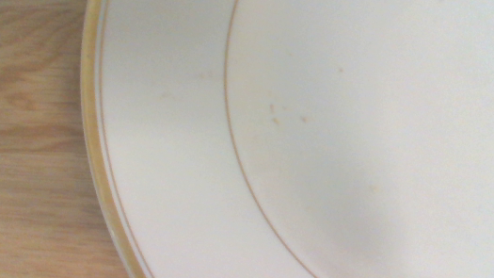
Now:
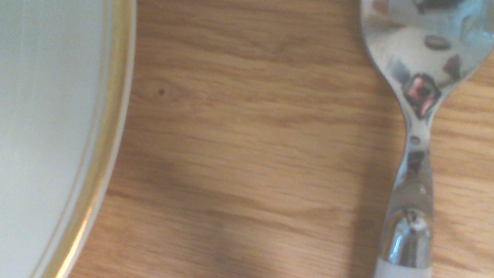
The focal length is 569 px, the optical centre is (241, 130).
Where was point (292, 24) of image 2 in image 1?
out of view
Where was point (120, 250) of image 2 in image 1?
out of view
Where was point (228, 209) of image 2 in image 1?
out of view
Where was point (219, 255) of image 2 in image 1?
out of view
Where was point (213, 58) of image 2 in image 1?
out of view
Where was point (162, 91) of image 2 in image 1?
out of view
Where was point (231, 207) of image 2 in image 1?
out of view
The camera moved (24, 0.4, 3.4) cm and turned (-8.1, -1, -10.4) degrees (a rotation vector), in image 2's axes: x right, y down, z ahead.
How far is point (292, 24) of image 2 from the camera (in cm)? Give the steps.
Same point in image 1: out of view, so can't triangulate
Depth by eye ~ 15.1 cm
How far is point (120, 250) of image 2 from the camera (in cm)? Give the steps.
Same point in image 1: out of view, so can't triangulate
Depth by eye ~ 15.7 cm
